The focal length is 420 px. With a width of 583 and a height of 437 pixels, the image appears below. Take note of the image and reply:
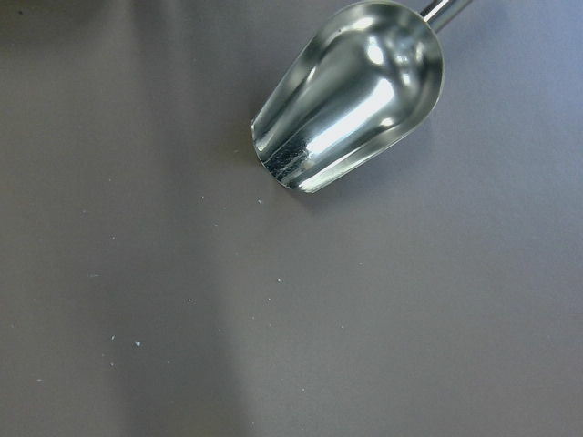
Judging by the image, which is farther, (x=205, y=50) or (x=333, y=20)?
(x=205, y=50)

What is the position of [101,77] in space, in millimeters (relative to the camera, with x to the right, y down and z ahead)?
(-147, -108, 325)

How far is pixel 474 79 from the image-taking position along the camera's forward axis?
0.34 metres

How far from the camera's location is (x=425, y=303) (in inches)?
13.03

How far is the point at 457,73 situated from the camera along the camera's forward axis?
334mm

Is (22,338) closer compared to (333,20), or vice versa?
(333,20)

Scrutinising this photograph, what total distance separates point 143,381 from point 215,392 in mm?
56

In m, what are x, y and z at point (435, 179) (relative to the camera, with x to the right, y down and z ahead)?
(0.113, -0.030, 0.333)

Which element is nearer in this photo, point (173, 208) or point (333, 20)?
point (333, 20)

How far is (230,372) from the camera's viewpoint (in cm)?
32.5

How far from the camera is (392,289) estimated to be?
0.33m

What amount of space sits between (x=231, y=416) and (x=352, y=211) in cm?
18.4

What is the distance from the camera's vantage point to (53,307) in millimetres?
321

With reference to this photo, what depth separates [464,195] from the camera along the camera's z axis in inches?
13.12

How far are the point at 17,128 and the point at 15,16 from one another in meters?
0.09

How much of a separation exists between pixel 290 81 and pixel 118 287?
7.93 inches

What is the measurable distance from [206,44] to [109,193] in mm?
138

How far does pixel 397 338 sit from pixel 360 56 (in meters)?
0.21

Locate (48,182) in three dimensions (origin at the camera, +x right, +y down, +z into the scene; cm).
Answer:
(-18.7, -2.7, 32.2)

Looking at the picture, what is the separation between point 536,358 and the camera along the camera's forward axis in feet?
1.09

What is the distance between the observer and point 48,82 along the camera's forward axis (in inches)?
12.73
